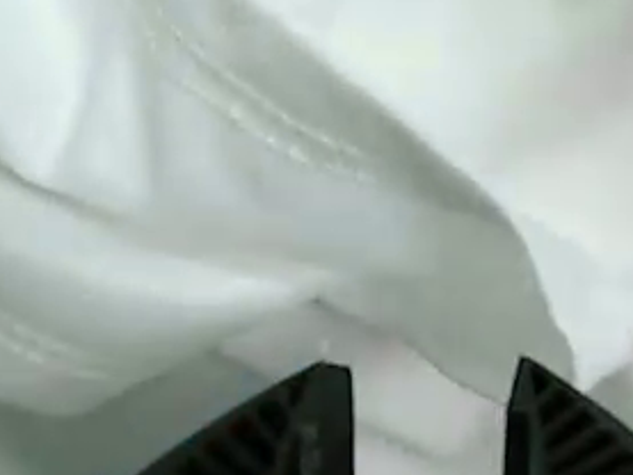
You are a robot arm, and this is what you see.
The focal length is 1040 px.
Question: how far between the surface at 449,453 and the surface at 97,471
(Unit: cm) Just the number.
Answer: 6.6

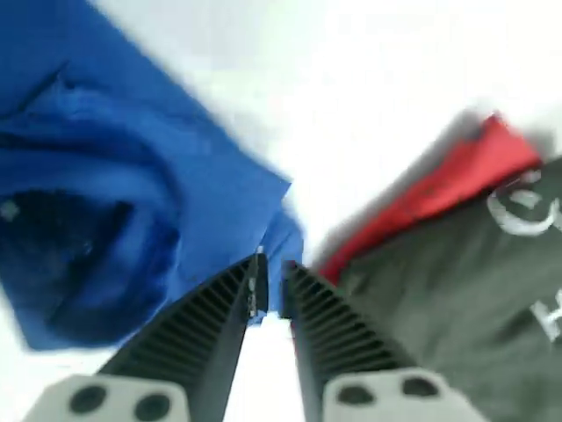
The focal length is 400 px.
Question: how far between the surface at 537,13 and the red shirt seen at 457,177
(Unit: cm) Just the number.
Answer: 7.9

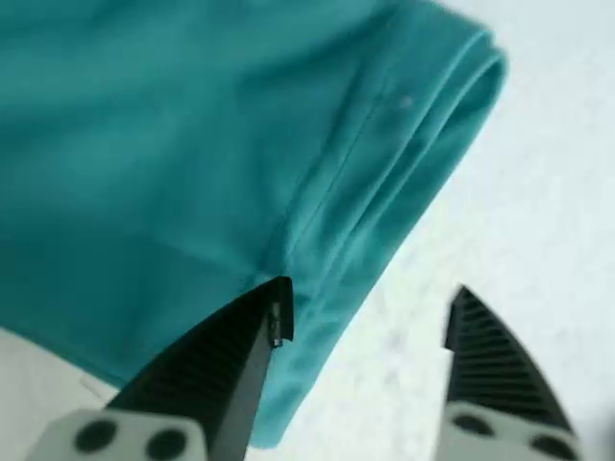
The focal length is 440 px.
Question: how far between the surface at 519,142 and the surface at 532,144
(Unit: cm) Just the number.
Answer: 0.5

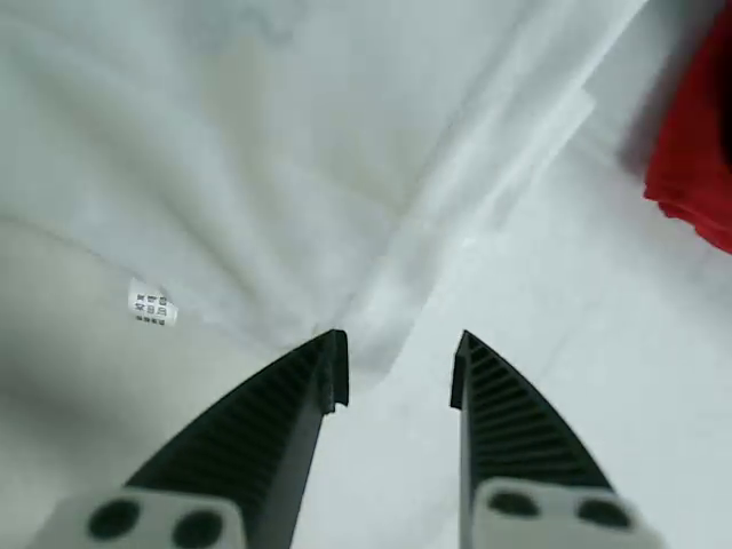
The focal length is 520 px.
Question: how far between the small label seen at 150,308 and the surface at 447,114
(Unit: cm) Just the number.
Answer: 11.9

